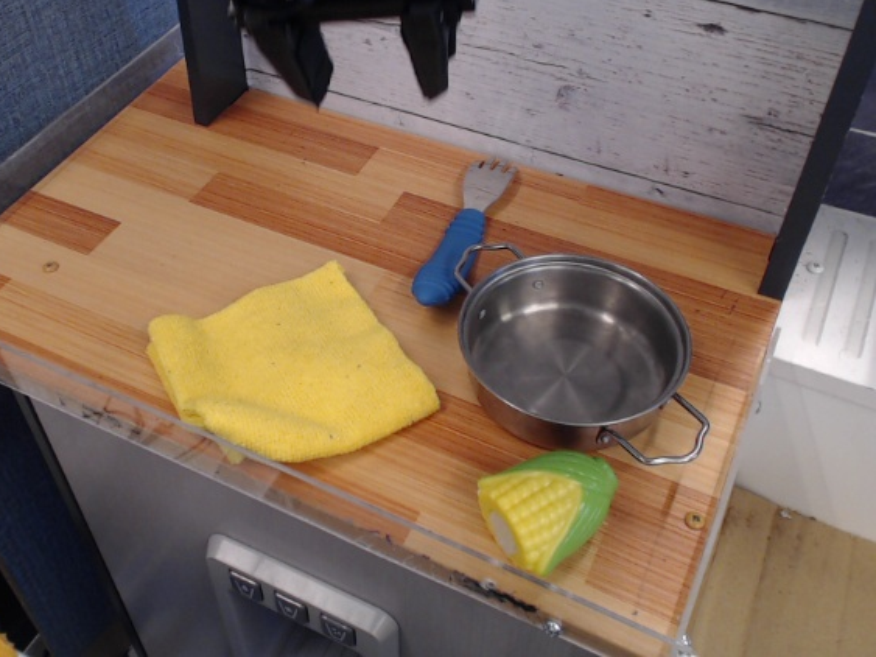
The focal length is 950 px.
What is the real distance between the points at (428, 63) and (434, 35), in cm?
1.6
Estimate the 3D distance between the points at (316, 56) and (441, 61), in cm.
6.4
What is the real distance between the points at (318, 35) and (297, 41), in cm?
2.1
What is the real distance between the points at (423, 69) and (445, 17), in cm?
2.2
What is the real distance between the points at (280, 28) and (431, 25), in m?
0.06
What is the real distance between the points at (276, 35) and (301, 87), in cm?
3.2
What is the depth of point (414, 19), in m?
0.35
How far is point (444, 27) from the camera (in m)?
0.36
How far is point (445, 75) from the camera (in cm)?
38.0
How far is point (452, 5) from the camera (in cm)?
35.6
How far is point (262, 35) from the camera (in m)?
0.38
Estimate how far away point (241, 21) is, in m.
0.39
